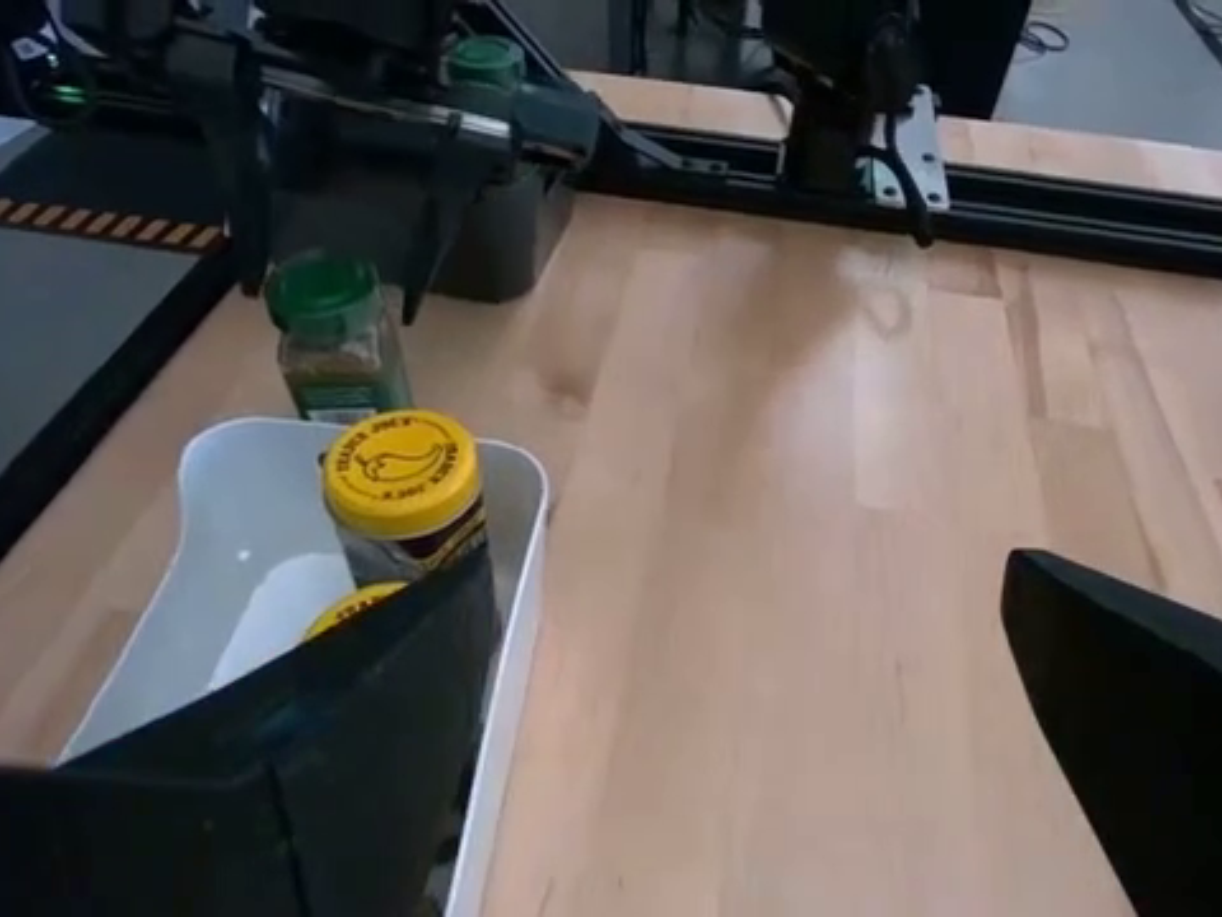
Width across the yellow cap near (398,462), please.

Roughly 0.05 meters

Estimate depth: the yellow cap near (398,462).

Roughly 0.26 meters

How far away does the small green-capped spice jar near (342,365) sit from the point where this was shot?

Roughly 0.34 meters

